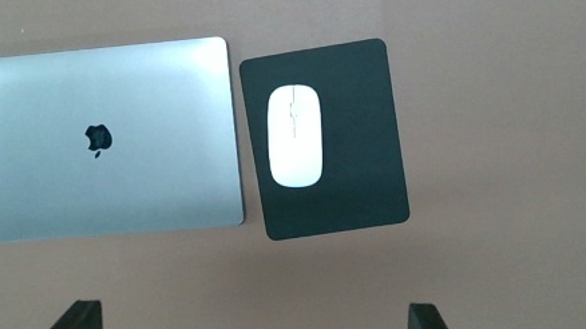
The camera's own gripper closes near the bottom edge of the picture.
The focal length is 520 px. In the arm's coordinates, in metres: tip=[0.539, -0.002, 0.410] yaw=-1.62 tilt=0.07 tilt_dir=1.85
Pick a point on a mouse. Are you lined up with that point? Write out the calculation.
Mouse: at (295, 134)
Spot straight below the gripper: (304, 135)
Error right in the image ≈ -0.011 m
Error up in the image ≈ 0.000 m
Image right, in the arm's axes = (cos(yaw), sin(yaw)) = (cos(-1.62), sin(-1.62)) = (-0.049, -0.999)
Image up, in the arm's axes = (-sin(yaw), cos(yaw)) = (0.999, -0.049)
Move = error right × image right + error up × image up = -0.011 × (-0.049, -0.999) + 0.000 × (0.999, -0.049) = (0.001, 0.011) m
New position = tip + move = (0.539, -0.002) + (0.001, 0.011) = (0.540, 0.009) m
Distance to move = √(0.001² + 0.011²) = 0.011 m
Lined up (within 0.02 m)? 0.011 < 0.02, so yes
